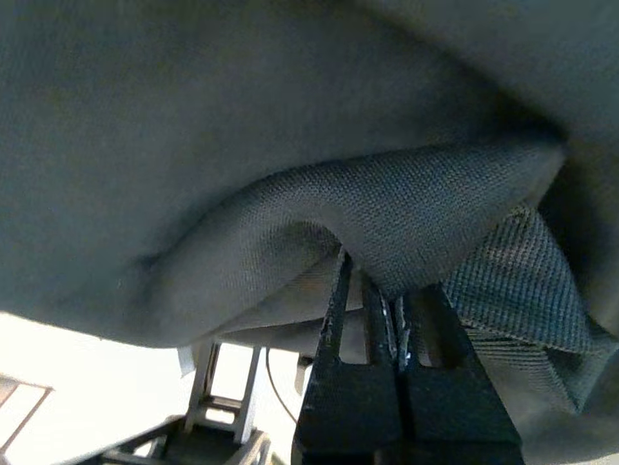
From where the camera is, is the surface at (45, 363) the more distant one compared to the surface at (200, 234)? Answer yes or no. yes
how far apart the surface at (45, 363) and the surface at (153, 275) 179.2 cm
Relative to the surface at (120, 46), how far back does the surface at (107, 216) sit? 3.1 cm
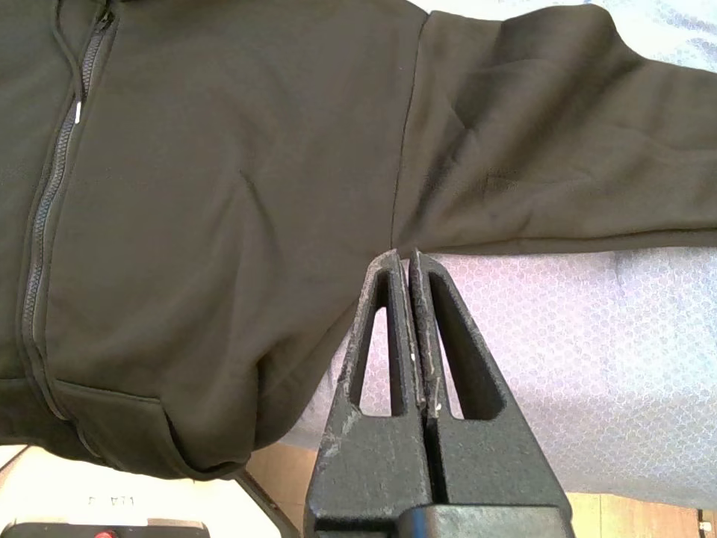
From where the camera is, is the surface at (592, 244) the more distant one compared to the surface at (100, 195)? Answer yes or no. no
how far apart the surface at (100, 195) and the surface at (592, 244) 36.0 cm
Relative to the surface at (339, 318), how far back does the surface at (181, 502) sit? 29.5 cm
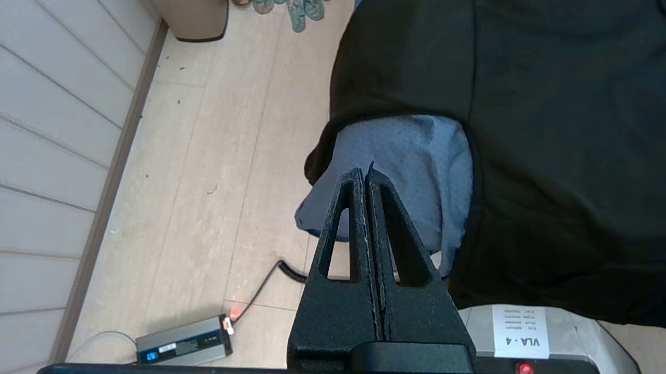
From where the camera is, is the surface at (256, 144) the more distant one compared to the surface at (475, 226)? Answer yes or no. yes
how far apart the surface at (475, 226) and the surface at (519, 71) 18.2 cm
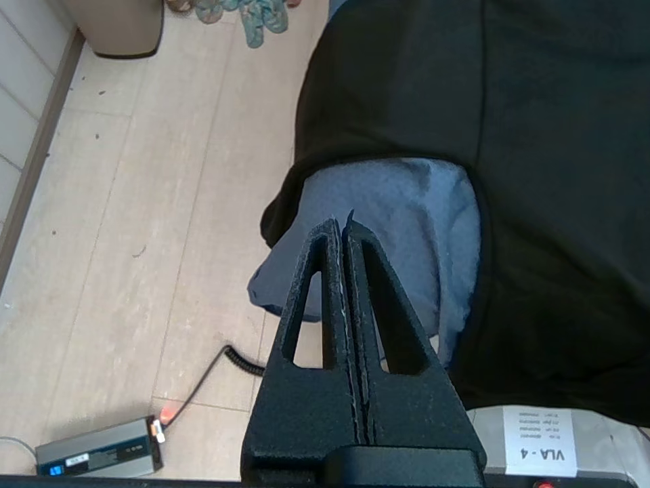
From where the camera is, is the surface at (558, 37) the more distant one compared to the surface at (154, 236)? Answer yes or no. no
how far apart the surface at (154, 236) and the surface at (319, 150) 70.8 cm
